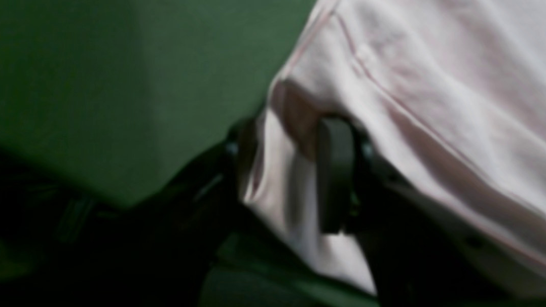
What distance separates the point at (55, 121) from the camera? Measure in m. roughly 0.132 m
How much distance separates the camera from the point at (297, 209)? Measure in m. roughly 0.118 m
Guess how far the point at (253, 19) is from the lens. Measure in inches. roughly 5.3 in
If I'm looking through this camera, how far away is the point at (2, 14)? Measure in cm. roughly 13.6 cm
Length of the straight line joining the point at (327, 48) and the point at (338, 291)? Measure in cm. roughly 10.6 cm
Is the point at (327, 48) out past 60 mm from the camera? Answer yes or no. yes
